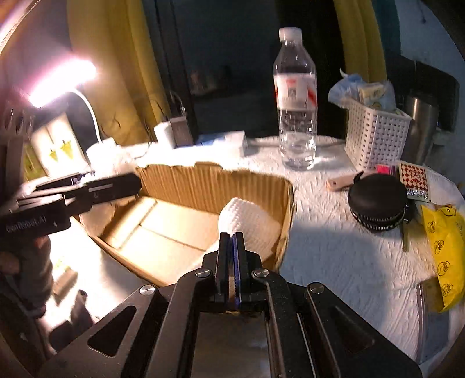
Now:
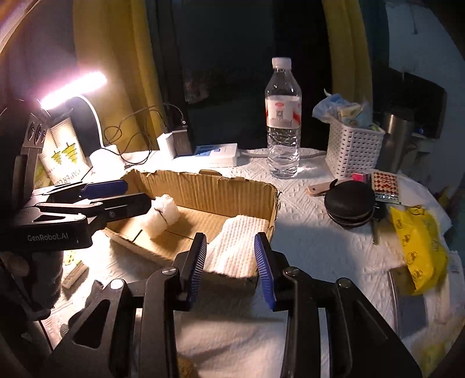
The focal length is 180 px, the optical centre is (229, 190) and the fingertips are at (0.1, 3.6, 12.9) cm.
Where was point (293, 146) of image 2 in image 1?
[308, 133]
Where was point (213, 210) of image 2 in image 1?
[214, 209]
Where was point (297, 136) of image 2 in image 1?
[313, 120]
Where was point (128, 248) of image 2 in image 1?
[116, 255]
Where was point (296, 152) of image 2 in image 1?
[311, 140]
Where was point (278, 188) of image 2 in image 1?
[293, 183]
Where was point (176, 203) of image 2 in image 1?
[172, 200]
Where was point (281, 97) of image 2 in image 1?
[292, 74]
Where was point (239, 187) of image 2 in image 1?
[243, 181]
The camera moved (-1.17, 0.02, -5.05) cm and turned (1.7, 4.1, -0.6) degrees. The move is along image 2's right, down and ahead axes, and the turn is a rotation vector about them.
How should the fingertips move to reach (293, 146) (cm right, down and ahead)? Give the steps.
In image 1: (308, 133)
Lens distortion: too large to triangulate
Depth by eye ~ 30.1 cm
Right of the camera ~ 11.4 cm
Down from the camera ~ -7.7 cm
Offset = (right, down, depth) - fingertips = (11.4, -7.7, 30.1) - (0.1, 3.6, 12.9) = (11.3, -11.3, 17.2) cm
Would closing now pinch that exact spot? no
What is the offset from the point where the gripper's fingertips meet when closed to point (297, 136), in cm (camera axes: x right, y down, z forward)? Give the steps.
In image 1: (313, 120)
Lens distortion: too large to triangulate
Depth by eye ~ 28.9 cm
Right of the camera ~ 11.8 cm
Down from the camera ~ -9.4 cm
Offset = (right, down, depth) - fingertips = (11.8, -9.4, 28.9) - (0.1, 3.6, 12.9) = (11.7, -13.0, 16.0) cm
Would closing now pinch that exact spot? no
